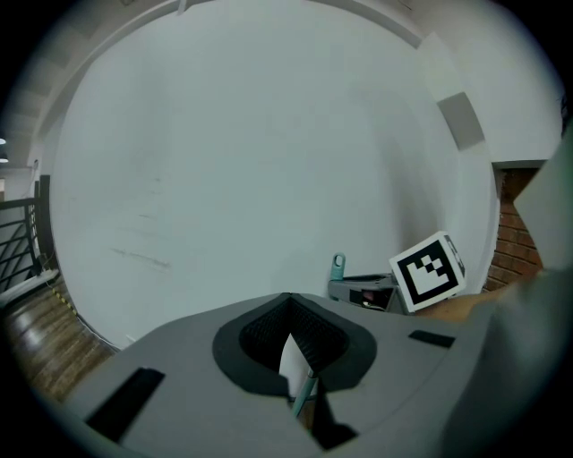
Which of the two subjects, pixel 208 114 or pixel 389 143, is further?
pixel 389 143

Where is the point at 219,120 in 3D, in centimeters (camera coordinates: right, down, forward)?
(-14.4, -23.1, 22.4)

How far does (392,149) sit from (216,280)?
545mm

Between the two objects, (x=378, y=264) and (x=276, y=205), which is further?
(x=378, y=264)

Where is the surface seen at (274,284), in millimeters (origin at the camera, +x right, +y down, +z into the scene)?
(-30, 131, 297)

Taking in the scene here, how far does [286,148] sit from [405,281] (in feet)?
0.94

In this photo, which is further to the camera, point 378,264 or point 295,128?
point 378,264

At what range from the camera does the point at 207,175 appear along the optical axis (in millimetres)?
244

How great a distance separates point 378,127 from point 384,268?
37.4 cm

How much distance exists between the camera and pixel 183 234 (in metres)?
0.26

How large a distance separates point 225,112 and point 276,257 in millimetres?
338

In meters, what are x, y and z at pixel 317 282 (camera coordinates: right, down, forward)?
(0.072, 0.129, 0.305)

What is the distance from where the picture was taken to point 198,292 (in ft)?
0.94

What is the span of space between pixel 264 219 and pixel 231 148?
16.2 cm

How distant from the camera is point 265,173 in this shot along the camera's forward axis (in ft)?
0.84

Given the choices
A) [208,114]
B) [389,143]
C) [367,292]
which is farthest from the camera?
[389,143]

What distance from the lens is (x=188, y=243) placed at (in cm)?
26.4

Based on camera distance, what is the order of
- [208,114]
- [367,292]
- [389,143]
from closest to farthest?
1. [367,292]
2. [208,114]
3. [389,143]

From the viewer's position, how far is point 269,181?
25.9 centimetres

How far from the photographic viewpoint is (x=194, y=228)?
26.0 cm

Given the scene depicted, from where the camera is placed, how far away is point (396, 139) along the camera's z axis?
0.26 metres

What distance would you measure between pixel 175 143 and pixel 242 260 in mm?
310

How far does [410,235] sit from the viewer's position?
0.31 meters
